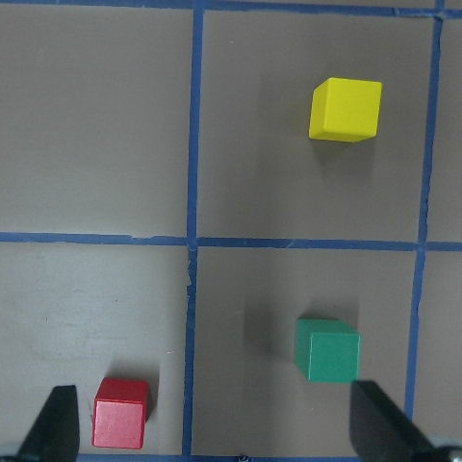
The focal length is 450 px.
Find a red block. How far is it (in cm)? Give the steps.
Position in the image: (120, 401)
Edge pixels: (94, 411), (146, 415)
Size in the image = √((146 − 94)² + (415 − 411)²) = 52 px
True size ≈ 5.1 cm
Distance from the camera = focal length × true size ÷ size in the image = 450 × 5.1 ÷ 52 = 44.1 cm
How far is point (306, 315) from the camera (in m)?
0.48
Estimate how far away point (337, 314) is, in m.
0.48
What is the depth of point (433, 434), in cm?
48.9
